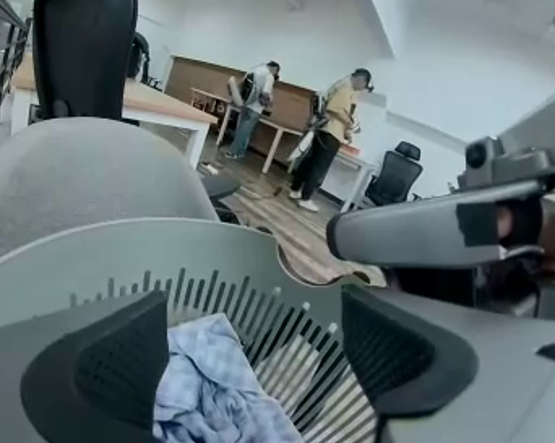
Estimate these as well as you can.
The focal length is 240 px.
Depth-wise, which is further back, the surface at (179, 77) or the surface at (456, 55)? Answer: The surface at (179, 77)
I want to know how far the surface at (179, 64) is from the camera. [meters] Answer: 4.34 metres
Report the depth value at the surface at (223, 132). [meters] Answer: 3.60 metres
